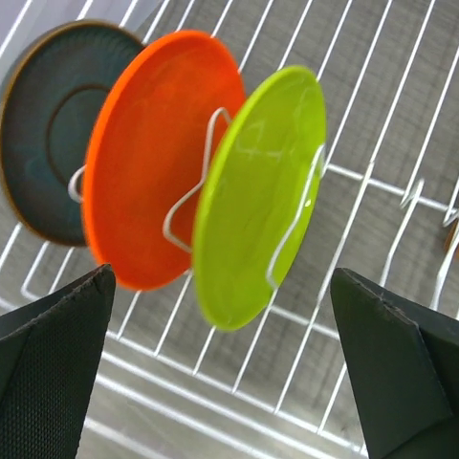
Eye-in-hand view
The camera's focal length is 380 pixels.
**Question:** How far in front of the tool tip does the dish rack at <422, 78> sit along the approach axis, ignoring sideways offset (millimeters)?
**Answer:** 204 millimeters

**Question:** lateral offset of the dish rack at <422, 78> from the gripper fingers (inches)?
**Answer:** right 6.1 inches

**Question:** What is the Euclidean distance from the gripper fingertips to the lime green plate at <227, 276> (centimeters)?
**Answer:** 4.5 centimeters

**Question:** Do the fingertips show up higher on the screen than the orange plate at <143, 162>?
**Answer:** no

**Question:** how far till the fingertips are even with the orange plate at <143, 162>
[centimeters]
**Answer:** 6.8 centimeters

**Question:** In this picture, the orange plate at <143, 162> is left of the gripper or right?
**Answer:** left

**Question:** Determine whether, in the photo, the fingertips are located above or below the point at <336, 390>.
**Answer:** above

